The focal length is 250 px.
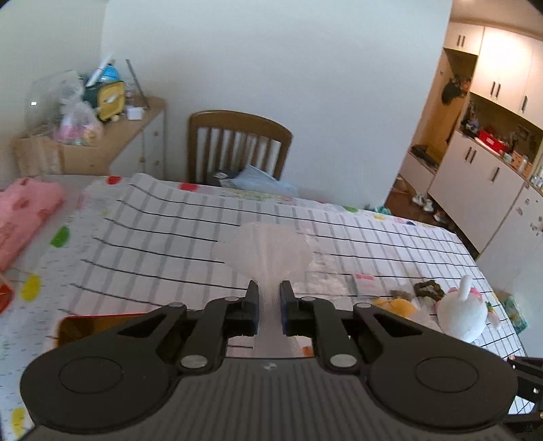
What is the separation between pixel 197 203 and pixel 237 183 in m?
0.491

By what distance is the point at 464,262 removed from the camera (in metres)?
0.543

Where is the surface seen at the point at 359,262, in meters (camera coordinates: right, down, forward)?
(0.169, 0.081, 0.465)

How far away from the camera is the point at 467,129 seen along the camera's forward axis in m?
1.873

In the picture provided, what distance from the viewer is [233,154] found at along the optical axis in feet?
3.740

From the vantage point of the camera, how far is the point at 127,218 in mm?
416

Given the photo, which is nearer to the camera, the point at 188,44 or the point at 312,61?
the point at 188,44

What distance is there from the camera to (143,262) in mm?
359

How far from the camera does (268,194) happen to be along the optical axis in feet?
1.914

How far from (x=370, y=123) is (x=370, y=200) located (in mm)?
492

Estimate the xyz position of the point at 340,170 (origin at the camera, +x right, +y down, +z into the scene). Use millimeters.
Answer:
(369, -267, 1316)

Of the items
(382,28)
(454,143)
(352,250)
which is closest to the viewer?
(352,250)

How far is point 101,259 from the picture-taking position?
0.337 meters

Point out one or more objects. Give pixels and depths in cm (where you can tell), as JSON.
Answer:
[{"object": "pink cloth", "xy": [24, 217]}, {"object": "white plush rabbit", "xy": [462, 313], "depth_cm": 31.5}, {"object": "wooden chair", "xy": [239, 145], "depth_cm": 111.5}, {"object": "checked tablecloth", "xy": [152, 231], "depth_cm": 41.5}, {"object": "translucent plastic bag", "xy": [263, 247], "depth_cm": 15.4}]

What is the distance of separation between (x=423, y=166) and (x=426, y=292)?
2.681 meters

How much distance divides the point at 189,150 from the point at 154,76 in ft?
1.291

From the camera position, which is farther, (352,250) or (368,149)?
(368,149)

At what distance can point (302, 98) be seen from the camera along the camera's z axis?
3.490ft
